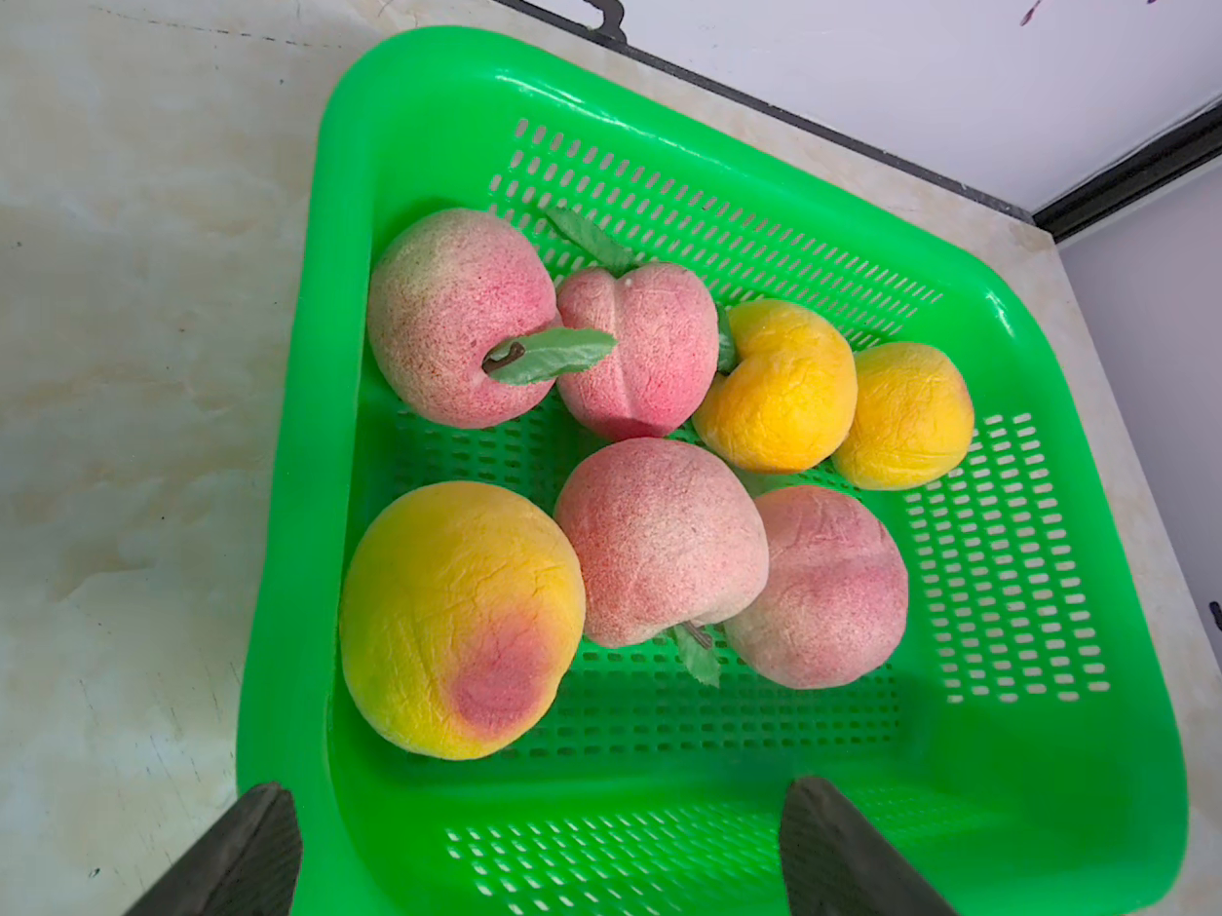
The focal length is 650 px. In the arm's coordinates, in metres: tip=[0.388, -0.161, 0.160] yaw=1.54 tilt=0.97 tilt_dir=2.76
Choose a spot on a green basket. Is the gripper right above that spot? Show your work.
Green basket: at (540, 897)
Spot straight below the gripper: (330, 790)
Gap right in the picture: about 0.044 m
Gap up in the picture: about -0.022 m
Picture right, in the arm's axes = (cos(yaw), sin(yaw)) = (cos(1.54), sin(1.54)) = (0.031, 1.000)
Picture up, in the arm's axes = (-sin(yaw), cos(yaw)) = (-1.000, 0.031)
Move = gap right * picture right + gap up * picture up = 0.044 * (0.031, 1.000) + (-0.022) * (-1.000, 0.031) = (0.023, 0.043) m
New position = tip + move = (0.388, -0.161) + (0.023, 0.043) = (0.411, -0.118) m
Distance to move = sqrt(0.023^2 + 0.043^2) = 0.049 m
Lined up (within 0.02 m)? 0.049 >= 0.02, so no
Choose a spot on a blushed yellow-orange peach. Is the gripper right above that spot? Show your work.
Blushed yellow-orange peach: at (462, 585)
Spot straight below the gripper: (330, 790)
Gap right in the picture: about 0.013 m
Gap up in the picture: about 0.047 m
Picture right, in the arm's axes = (cos(yaw), sin(yaw)) = (cos(1.54), sin(1.54)) = (0.031, 1.000)
Picture up, in the arm's axes = (-sin(yaw), cos(yaw)) = (-1.000, 0.031)
Move = gap right * picture right + gap up * picture up = 0.013 * (0.031, 1.000) + 0.047 * (-1.000, 0.031) = (-0.047, 0.014) m
New position = tip + move = (0.388, -0.161) + (-0.047, 0.014) = (0.341, -0.147) m
Distance to move = sqrt((-0.047)^2 + 0.014^2) = 0.049 m
Lined up (within 0.02 m)? 0.049 >= 0.02, so no
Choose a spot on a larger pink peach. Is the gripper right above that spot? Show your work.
Larger pink peach: at (462, 288)
Spot straight below the gripper: (330, 790)
Gap right in the picture: about 0.010 m
Gap up in the picture: about 0.136 m
Picture right, in the arm's axes = (cos(yaw), sin(yaw)) = (cos(1.54), sin(1.54)) = (0.031, 1.000)
Picture up, in the arm's axes = (-sin(yaw), cos(yaw)) = (-1.000, 0.031)
Move = gap right * picture right + gap up * picture up = 0.010 * (0.031, 1.000) + 0.136 * (-1.000, 0.031) = (-0.136, 0.014) m
New position = tip + move = (0.388, -0.161) + (-0.136, 0.014) = (0.252, -0.147) m
Distance to move = sqrt((-0.136)^2 + 0.014^2) = 0.137 m
Lined up (within 0.02 m)? 0.137 >= 0.02, so no
